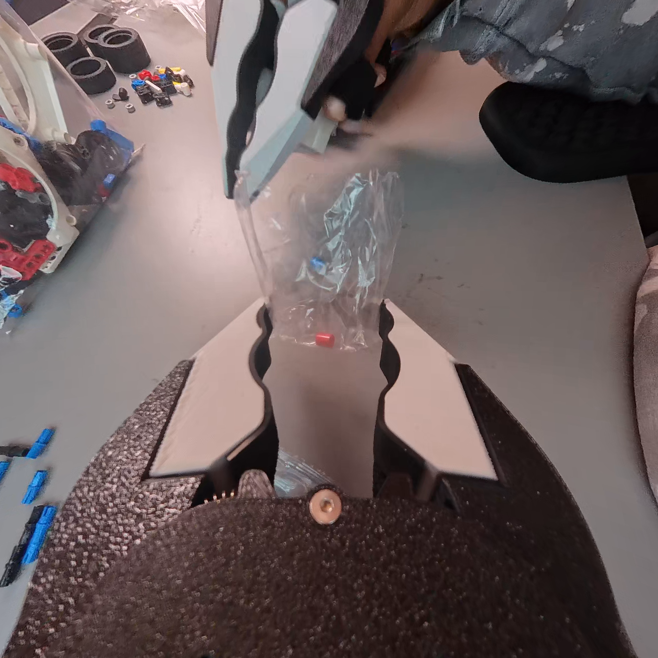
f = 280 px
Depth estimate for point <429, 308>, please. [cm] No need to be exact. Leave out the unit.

19

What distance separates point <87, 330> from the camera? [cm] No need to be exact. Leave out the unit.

19

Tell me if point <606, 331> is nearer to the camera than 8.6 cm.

no

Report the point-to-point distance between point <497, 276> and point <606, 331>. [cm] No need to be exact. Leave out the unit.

8

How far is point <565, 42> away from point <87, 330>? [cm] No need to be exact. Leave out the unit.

39

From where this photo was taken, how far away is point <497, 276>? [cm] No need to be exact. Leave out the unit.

20

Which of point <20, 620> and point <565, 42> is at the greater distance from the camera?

point <565, 42>

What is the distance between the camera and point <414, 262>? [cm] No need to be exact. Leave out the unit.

21

